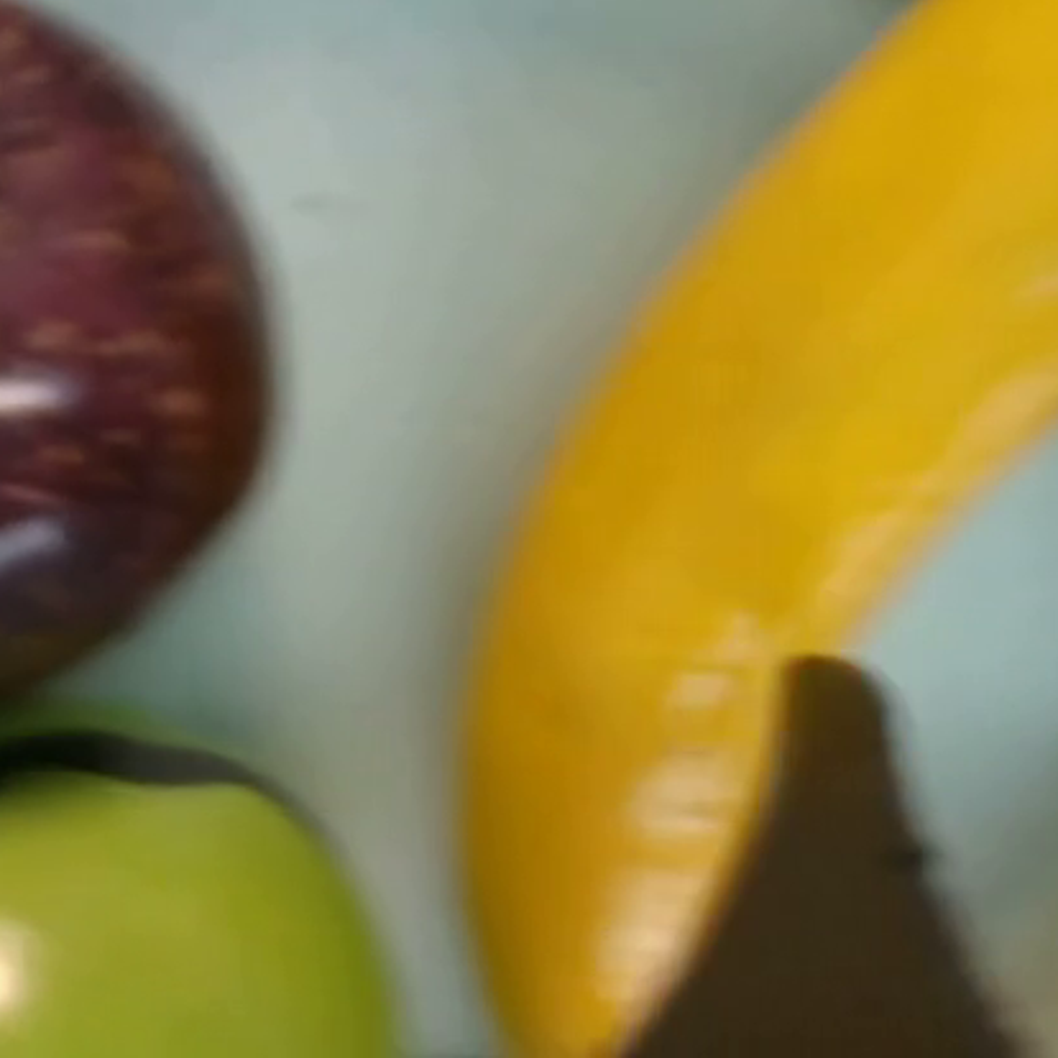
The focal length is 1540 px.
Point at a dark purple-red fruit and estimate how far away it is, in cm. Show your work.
Position in the image: (42, 356)
Edge pixels: (43, 19), (43, 678)
Size in pixels = 678 - 19 = 659 px
Real size: about 6.4 cm
Distance from the camera = focal length * real size / size in pixels = 1540 * 6.4 / 659 = 15.0 cm
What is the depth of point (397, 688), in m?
0.187
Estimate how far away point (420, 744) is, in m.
0.190
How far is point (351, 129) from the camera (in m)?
0.165
